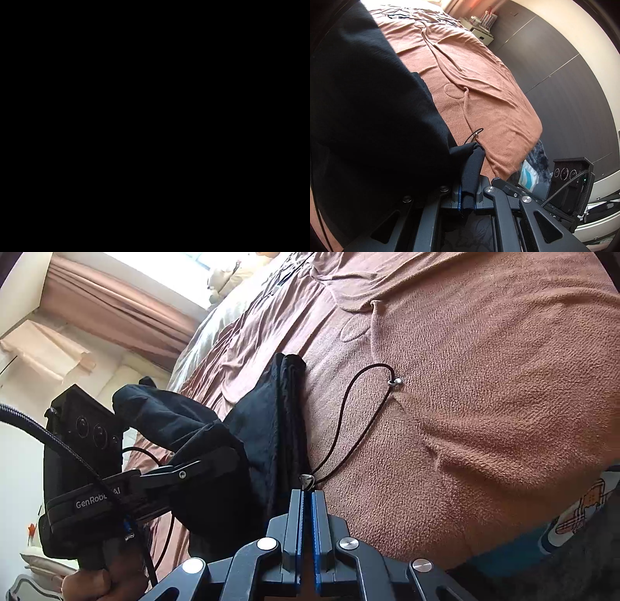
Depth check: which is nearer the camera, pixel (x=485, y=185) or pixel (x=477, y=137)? It looks like pixel (x=485, y=185) is nearer.
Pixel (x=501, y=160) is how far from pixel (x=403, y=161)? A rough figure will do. It comes to 236 mm.
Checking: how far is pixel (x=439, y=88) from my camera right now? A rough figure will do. Its depth is about 261 mm.
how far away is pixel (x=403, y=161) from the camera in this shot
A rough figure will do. 73 mm from the camera.
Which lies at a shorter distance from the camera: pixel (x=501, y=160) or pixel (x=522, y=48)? The closer one is pixel (x=501, y=160).
